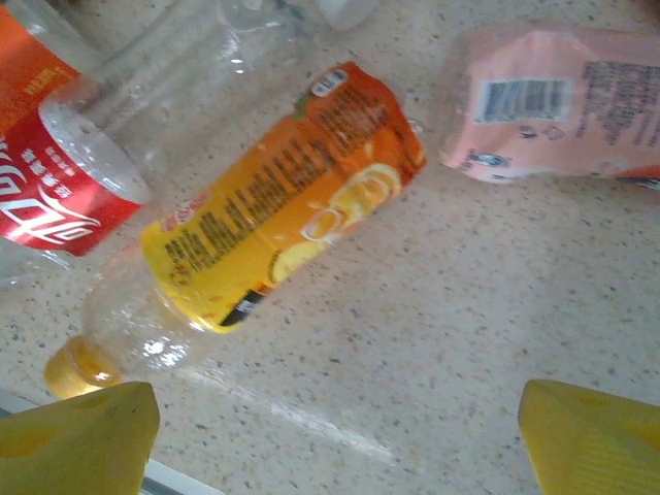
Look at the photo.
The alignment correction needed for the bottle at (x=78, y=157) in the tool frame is eleven centimetres left and three centimetres up.
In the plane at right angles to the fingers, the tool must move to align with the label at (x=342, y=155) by zero centimetres right and four centimetres up.
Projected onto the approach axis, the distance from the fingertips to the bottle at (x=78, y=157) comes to ten centimetres.
